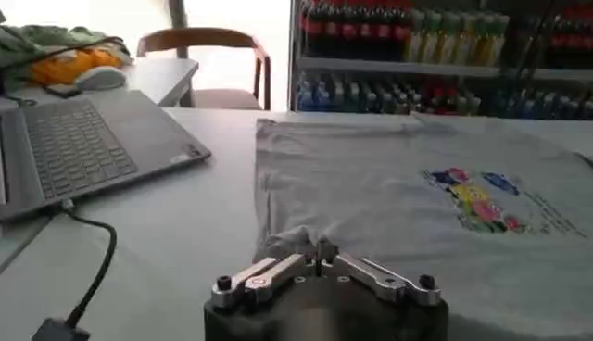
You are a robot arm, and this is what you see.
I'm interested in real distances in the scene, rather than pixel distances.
Report the point-to-point distance between the spot at pixel [157, 262] and the spot at pixel [81, 304].
Answer:
0.111 m.
Find the depth of the spot at pixel [64, 33].
Answer:
0.773 m.
delta depth the spot at pixel [439, 245] vs the spot at pixel [192, 321]?
Answer:
0.088 m.
What's the as-the-crow-flies distance from the spot at pixel [192, 321] to the spot at pixel [439, 245]?
Answer:
0.268 m.
Which is the closer of the two, the spot at pixel [157, 262] or the spot at pixel [215, 31]?
Answer:
The spot at pixel [157, 262].
How far off is the spot at pixel [151, 205] from whoever took this picture?
Answer:
0.376 m.
How far from the camera would you say the spot at pixel [81, 304] is?
Answer:
0.194 m.
Please give distance of the spot at pixel [215, 31] from the spot at pixel [151, 205].
Answer:
1.433 m.
